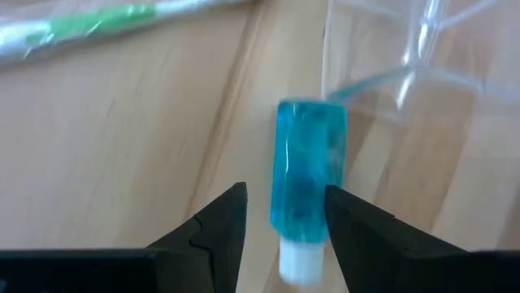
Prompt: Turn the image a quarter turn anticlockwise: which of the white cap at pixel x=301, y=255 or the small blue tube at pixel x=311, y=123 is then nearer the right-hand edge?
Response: the white cap

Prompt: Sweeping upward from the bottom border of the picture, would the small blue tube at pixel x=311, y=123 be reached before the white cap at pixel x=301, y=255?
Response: no

